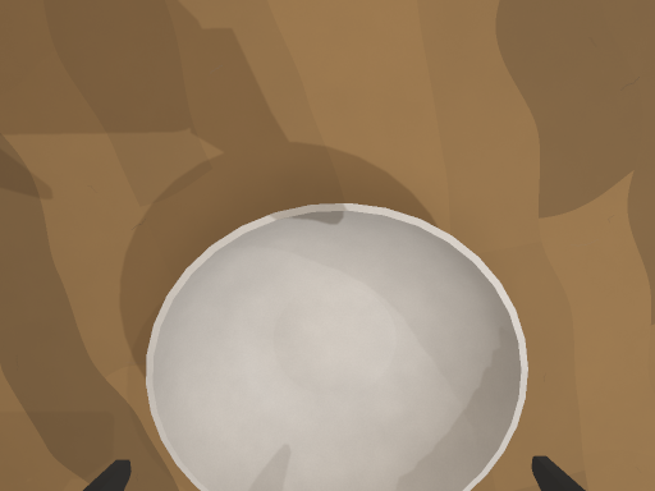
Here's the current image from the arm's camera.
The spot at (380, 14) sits 19.2 cm from the camera.
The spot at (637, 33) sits 19.5 cm from the camera.
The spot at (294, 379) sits 23.6 cm from the camera.
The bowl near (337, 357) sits 23.3 cm from the camera.
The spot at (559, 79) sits 20.0 cm from the camera.
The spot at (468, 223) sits 21.7 cm from the camera.
